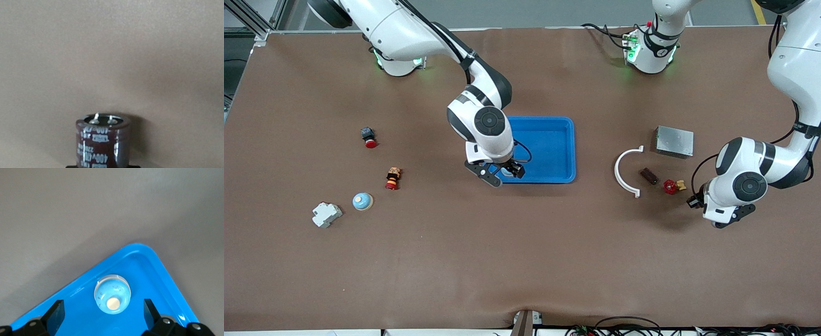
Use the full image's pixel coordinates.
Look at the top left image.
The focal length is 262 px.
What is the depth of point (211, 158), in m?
0.155
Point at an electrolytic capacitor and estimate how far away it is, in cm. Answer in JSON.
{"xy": [101, 160], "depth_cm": 13.6}
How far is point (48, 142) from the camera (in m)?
0.185
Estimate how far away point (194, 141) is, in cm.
15.5
